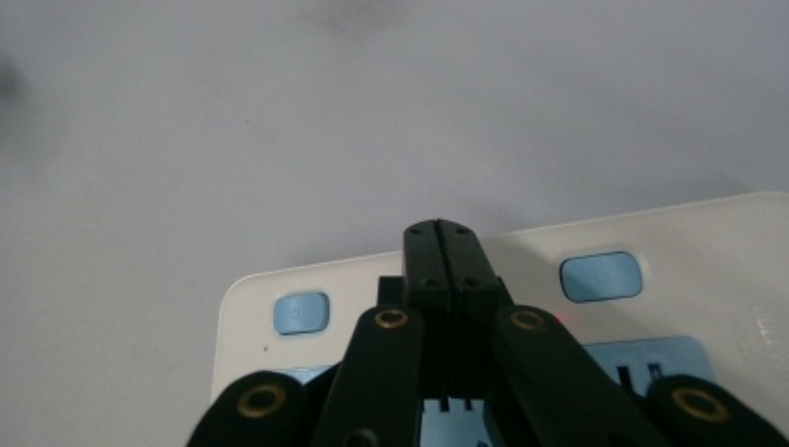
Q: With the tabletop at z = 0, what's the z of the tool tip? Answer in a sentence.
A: I'd estimate 3.3 cm.
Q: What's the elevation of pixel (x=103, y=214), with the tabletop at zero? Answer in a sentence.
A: Its height is 0.0 cm.
